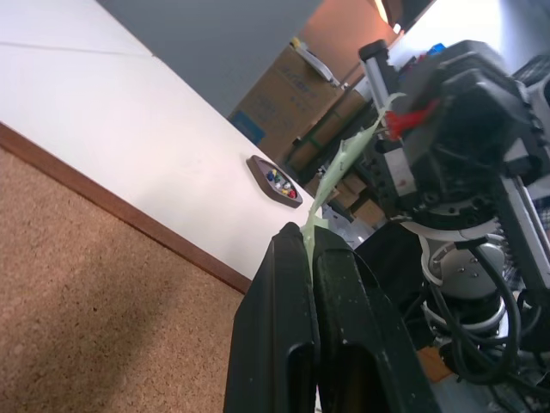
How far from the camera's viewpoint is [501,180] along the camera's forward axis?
123 mm

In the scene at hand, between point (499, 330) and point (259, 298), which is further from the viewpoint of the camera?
point (499, 330)

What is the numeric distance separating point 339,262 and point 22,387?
131mm

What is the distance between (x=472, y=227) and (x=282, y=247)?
140 mm

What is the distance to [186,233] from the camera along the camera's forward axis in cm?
28.2

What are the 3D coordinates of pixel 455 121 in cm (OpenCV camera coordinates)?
(5.9, -2.9, 11.0)

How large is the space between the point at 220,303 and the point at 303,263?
176mm

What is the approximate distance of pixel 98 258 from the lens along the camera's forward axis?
7.42 inches

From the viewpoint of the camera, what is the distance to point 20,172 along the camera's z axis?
0.191 metres

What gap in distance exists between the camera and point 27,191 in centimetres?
18.6

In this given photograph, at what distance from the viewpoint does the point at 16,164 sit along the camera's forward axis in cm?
19.4

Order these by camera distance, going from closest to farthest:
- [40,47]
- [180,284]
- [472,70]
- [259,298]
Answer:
[259,298], [472,70], [180,284], [40,47]

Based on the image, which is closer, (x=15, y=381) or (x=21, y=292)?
(x=15, y=381)

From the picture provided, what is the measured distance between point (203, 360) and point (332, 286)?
0.153 metres

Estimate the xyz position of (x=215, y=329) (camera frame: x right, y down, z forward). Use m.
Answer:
(-0.038, 0.075, 0.215)

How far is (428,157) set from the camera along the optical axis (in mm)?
117

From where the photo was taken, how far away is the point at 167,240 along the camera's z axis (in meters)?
0.238

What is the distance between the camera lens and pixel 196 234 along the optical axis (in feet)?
0.954

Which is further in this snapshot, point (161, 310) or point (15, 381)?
point (161, 310)

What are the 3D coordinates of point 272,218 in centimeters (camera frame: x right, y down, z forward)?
(-0.3, 1.0, 44.9)

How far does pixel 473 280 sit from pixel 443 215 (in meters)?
0.109

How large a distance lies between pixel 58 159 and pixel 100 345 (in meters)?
0.129

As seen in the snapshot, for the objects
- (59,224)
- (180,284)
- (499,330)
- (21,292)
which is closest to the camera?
(21,292)
